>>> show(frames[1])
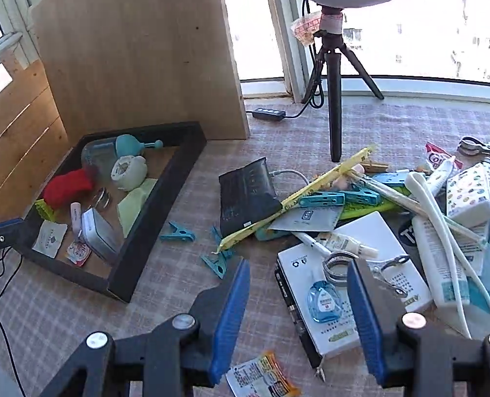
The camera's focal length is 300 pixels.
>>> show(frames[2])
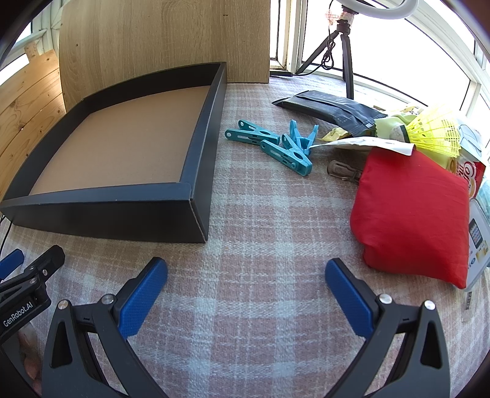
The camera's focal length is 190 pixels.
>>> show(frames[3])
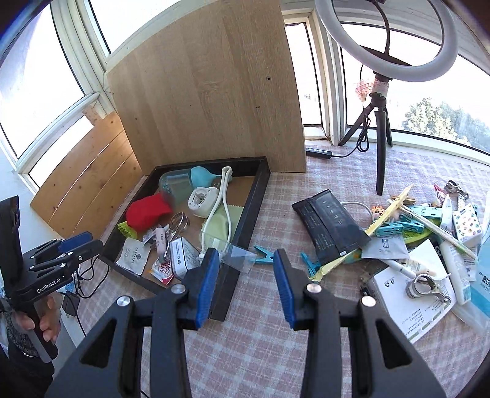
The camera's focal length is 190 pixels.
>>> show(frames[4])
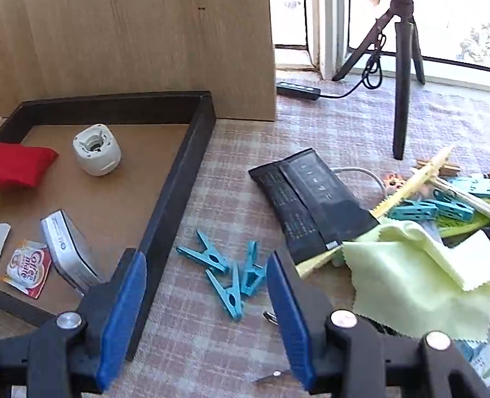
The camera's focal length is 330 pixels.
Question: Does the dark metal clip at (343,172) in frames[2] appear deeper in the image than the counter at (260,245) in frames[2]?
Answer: yes

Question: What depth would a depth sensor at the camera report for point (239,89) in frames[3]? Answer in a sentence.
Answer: Point (239,89) in frames[3] sits about 326 mm away.

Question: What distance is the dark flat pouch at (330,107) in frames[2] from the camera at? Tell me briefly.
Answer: About 187 mm from the camera.

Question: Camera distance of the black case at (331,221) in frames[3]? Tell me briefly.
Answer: Maybe 267 mm.

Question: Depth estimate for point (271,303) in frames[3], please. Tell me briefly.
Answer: Estimated at 248 mm.

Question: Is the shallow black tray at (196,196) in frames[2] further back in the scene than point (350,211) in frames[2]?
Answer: no

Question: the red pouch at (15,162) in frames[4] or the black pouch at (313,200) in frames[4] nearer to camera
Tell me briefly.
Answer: The black pouch, it seems.

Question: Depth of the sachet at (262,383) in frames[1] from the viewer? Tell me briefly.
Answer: 258 mm or so.

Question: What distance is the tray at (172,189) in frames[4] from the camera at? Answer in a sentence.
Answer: The tray at (172,189) in frames[4] sits about 316 mm away.

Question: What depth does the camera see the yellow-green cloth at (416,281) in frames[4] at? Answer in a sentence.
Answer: The yellow-green cloth at (416,281) in frames[4] sits about 222 mm away.

